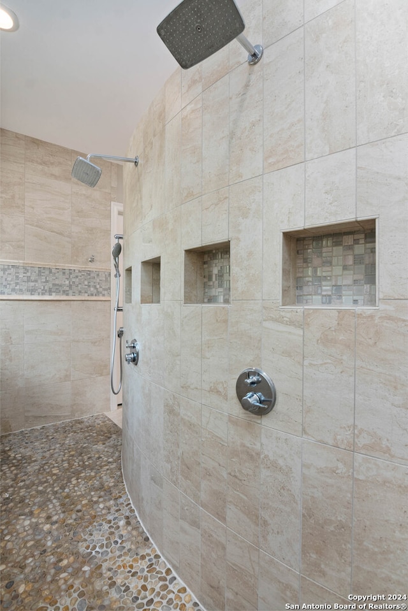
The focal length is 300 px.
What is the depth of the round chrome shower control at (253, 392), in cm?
94.7
